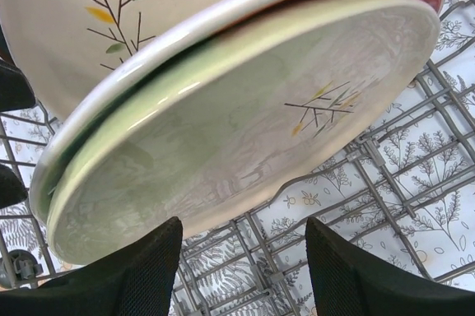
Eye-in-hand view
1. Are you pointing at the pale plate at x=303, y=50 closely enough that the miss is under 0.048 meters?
no
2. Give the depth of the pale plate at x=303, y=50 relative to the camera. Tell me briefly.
0.106 meters from the camera.
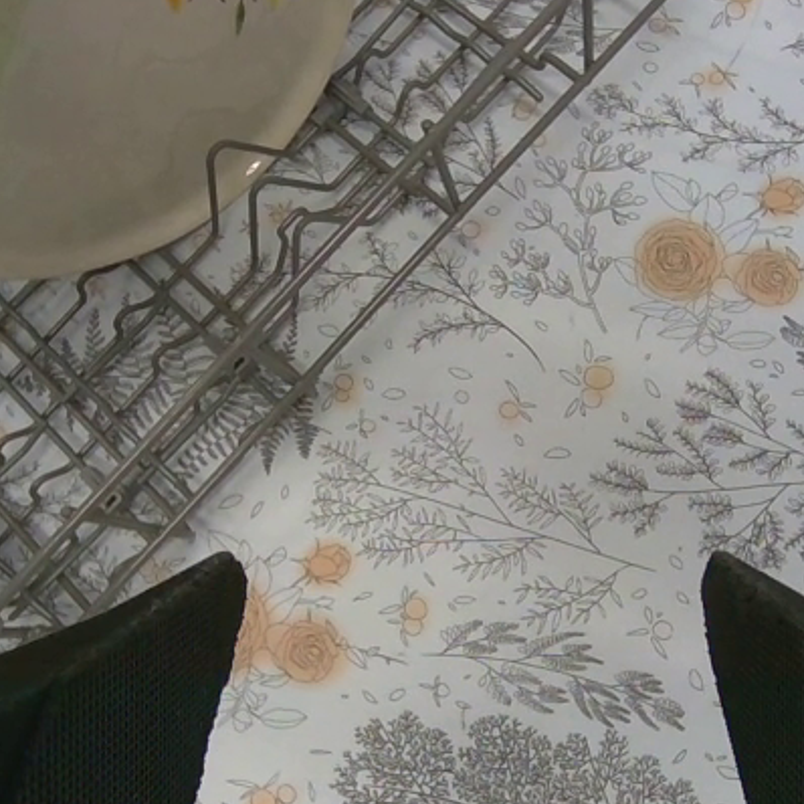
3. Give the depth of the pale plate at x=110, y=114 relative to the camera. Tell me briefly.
0.340 meters from the camera.
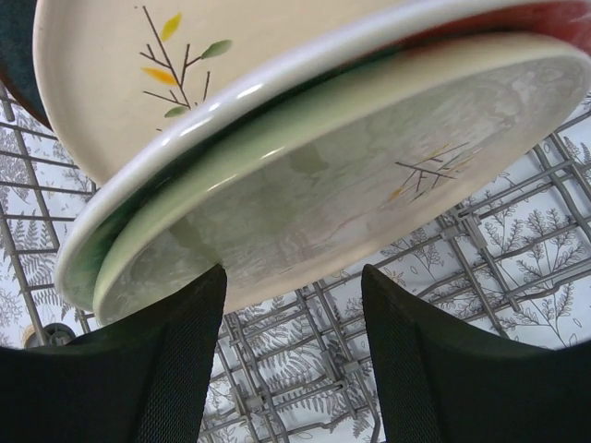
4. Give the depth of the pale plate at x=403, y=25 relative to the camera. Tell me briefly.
0.073 meters from the camera.
